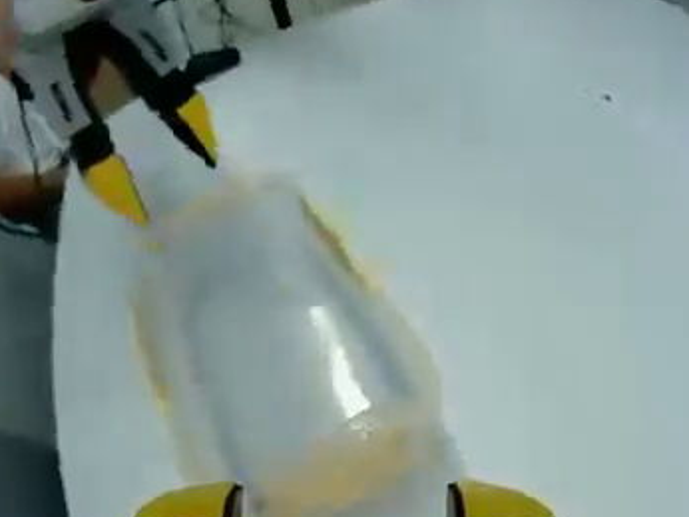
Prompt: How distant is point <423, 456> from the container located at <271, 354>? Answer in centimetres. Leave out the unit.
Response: 11.2

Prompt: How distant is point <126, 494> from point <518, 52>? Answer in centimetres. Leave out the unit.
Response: 59.9

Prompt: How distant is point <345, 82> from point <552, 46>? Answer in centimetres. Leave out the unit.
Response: 28.4

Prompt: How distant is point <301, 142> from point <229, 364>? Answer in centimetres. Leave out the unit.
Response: 23.2

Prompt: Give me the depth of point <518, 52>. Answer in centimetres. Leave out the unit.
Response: 45.7

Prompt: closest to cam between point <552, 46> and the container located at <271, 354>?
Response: container located at <271, 354>

